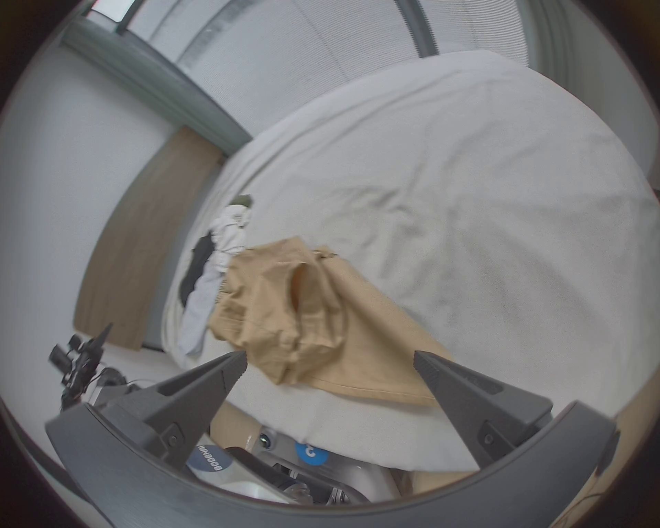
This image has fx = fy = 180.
1. How far away from the viewer does the spot at pixel 277,319 sit in centimeters?
24.9 cm.
2. The spot at pixel 242,217 and the spot at pixel 340,283: which one is nearer to the camera?
The spot at pixel 340,283 is closest.
3. In this picture, how far from the camera is the spot at pixel 197,260 in centimeters?
Its depth is about 58.3 cm.
4. For the spot at pixel 492,272 and the spot at pixel 270,403, whose distance to the camera is larger?
The more distant is the spot at pixel 270,403.
5. Could you estimate how far the spot at pixel 188,362 is from the camera in centimeters?
Estimated at 45.2 cm.
